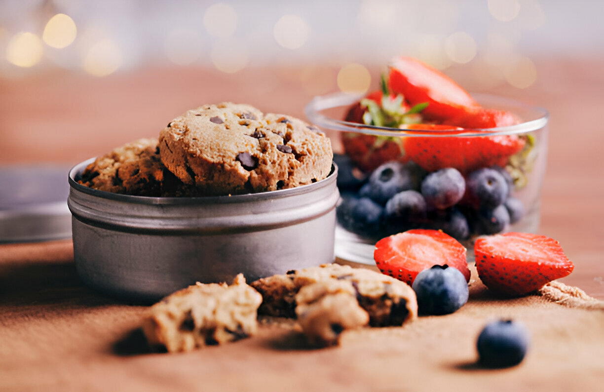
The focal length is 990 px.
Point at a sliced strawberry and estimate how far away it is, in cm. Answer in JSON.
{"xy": [460, 148], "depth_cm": 34.9}
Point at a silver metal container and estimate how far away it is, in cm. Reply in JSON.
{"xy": [198, 236], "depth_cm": 30.4}
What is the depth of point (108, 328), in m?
0.296
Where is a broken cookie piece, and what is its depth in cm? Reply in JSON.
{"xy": [364, 284], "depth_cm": 29.0}
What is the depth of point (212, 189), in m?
0.306
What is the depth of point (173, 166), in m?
0.308
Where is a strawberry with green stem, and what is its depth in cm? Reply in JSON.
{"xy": [379, 116], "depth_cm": 36.6}
